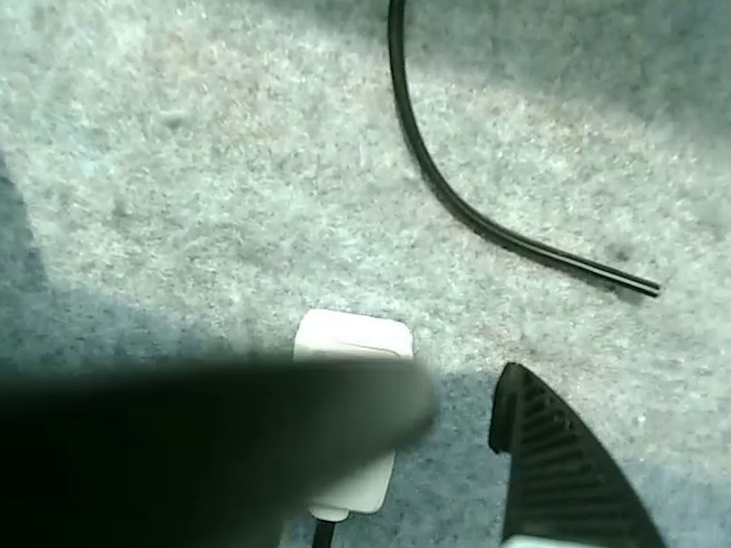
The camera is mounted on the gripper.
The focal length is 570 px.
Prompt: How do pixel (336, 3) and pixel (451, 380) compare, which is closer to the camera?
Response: Pixel (336, 3) is in front.

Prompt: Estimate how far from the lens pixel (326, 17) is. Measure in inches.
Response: Maybe 5.4 in.

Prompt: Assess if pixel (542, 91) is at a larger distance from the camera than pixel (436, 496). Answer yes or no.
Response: no

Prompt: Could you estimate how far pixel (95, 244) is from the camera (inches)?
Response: 6.0 in, roughly.

